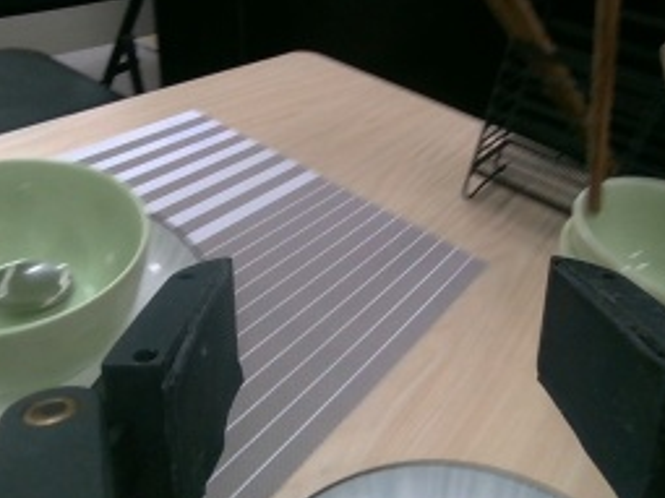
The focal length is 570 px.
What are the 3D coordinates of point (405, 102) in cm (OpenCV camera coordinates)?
(7.6, -15.3, 59.9)

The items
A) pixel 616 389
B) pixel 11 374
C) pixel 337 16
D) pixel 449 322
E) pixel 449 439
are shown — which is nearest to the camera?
pixel 616 389

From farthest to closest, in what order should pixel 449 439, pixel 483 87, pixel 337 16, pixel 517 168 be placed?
pixel 337 16, pixel 483 87, pixel 517 168, pixel 449 439

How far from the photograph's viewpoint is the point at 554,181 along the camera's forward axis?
1.627 ft

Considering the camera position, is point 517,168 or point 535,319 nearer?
point 535,319

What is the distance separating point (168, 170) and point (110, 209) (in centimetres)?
15.0

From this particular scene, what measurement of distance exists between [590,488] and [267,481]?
0.154m

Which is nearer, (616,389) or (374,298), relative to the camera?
(616,389)

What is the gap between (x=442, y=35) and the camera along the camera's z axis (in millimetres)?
1213

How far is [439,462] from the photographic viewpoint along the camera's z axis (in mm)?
220

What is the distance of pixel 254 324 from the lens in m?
0.319

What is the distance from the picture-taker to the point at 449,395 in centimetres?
30.0

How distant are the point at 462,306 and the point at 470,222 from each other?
3.89 inches

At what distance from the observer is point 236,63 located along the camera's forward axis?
1.609m

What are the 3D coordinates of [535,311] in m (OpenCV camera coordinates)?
(0.131, 0.041, 0.363)

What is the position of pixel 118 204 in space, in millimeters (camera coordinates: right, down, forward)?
(-107, -22, 283)

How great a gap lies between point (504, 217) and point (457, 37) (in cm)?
86.4

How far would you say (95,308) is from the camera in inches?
8.78

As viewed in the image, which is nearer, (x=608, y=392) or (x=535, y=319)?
(x=608, y=392)

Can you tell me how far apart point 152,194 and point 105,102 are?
0.700 meters

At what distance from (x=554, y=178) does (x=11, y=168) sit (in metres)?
0.416

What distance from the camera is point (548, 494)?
215 mm

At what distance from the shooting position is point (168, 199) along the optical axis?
1.321ft
